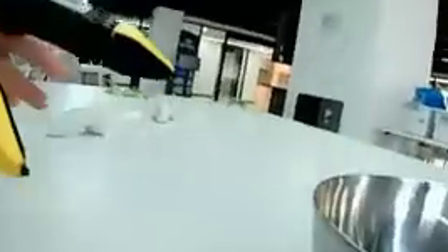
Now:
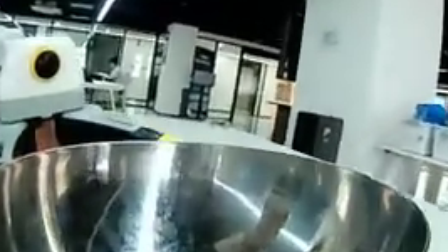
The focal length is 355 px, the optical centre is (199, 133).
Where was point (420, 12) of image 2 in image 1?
[417, 1]
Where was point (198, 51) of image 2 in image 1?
[183, 35]
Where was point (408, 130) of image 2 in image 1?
[408, 113]
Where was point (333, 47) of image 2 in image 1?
[332, 32]
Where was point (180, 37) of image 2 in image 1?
[165, 21]
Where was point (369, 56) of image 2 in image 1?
[370, 41]
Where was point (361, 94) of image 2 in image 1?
[361, 78]
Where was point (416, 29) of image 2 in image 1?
[414, 17]
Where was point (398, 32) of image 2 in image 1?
[397, 19]
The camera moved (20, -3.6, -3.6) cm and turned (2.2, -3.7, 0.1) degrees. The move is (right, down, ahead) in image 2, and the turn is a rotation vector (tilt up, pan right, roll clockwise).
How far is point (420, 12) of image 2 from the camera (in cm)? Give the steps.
Same point in image 1: (417, 1)
Lens distortion: too large to triangulate
Depth ~ 265.2 cm
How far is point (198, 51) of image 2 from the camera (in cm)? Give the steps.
Same point in image 1: (183, 35)
Lens distortion: small
Without the rotation = (183, 35) rotated by (-2.2, 3.7, -0.1) degrees = (206, 50)
Disparity in x = 206 - 198 = 8 px, too small to triangulate
Depth ~ 618.0 cm
